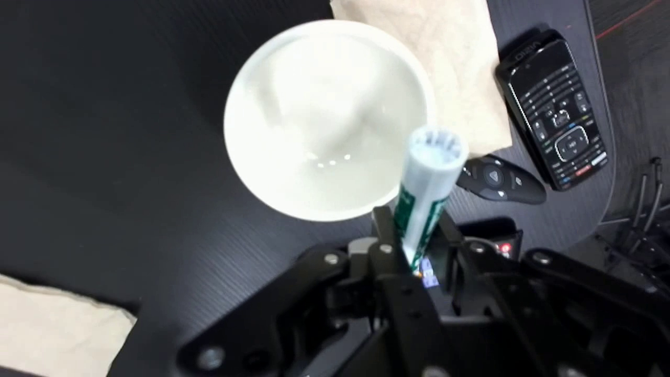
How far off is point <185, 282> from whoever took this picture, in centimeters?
35.7 cm

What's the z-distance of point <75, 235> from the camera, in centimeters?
31.3 cm

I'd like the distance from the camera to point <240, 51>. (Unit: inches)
10.3 in

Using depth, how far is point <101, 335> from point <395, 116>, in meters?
0.342 m

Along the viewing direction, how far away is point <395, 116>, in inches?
11.0 in

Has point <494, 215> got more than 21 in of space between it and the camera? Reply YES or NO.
NO

